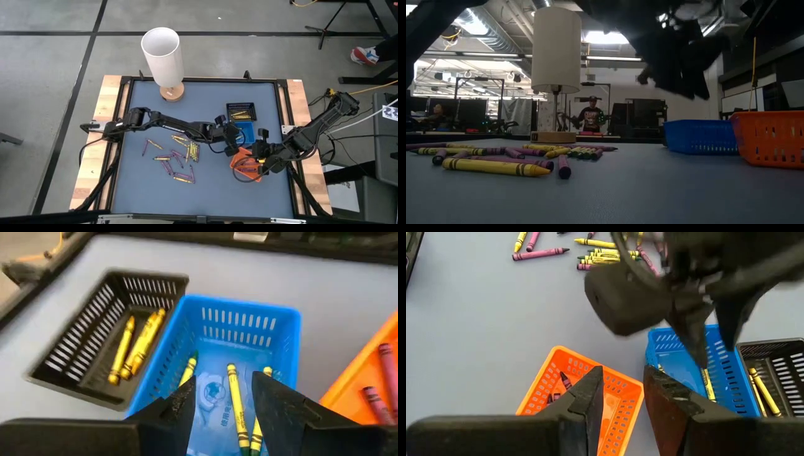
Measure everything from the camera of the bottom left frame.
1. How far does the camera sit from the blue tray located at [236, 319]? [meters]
The camera is 0.205 m from the blue tray located at [236, 319].
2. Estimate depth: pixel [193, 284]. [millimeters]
Roughly 293 mm.
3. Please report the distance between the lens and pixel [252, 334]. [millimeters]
That's 212 mm.
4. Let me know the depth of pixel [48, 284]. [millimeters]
It's 336 mm away.
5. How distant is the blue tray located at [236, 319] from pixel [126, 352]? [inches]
Roughly 5.4 in.
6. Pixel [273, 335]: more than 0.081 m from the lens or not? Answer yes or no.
yes
